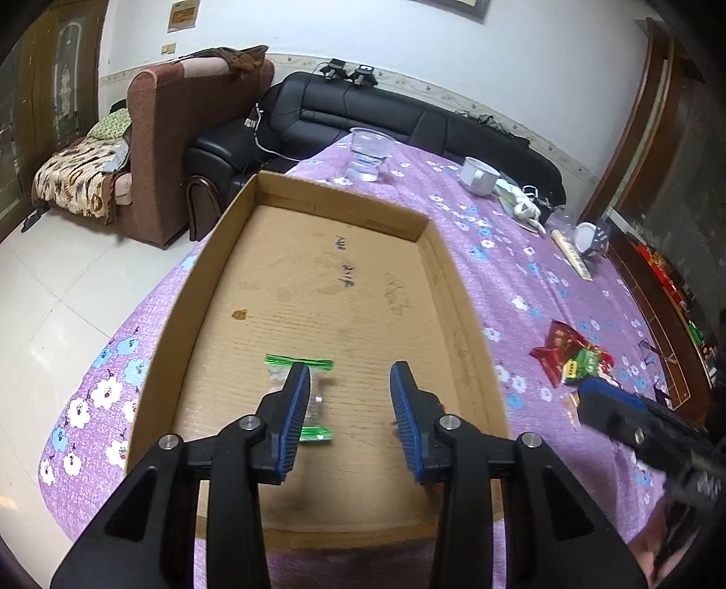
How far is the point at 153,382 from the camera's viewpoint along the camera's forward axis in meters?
0.111

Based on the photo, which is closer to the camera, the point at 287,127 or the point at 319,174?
the point at 319,174

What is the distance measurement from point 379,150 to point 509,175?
1.346 metres

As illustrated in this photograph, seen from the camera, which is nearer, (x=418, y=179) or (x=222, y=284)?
(x=222, y=284)

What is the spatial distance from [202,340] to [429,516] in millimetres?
184

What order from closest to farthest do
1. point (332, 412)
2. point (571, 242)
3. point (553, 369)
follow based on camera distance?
point (332, 412)
point (553, 369)
point (571, 242)

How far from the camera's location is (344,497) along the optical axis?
0.413 feet

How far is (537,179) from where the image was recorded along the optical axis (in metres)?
1.286

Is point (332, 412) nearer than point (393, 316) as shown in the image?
Yes

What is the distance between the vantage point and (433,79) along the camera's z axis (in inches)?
48.61

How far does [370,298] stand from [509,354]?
0.153 m

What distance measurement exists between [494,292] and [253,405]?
0.286 meters

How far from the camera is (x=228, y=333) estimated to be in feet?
0.581

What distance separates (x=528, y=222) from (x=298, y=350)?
57.8 centimetres

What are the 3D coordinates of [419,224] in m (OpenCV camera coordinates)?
(0.081, -0.084, 0.309)

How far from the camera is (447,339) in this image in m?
0.229

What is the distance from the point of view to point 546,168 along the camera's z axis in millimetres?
1257

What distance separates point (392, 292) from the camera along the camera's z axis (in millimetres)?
251

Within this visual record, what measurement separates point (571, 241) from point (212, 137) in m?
1.422

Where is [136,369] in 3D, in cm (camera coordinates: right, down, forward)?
(-13.9, 4.7, 14.0)

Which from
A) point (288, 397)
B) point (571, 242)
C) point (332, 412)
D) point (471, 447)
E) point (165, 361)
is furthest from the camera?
point (571, 242)

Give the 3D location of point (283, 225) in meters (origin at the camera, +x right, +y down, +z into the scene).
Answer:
(-0.066, -0.072, 0.272)

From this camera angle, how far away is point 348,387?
175 mm
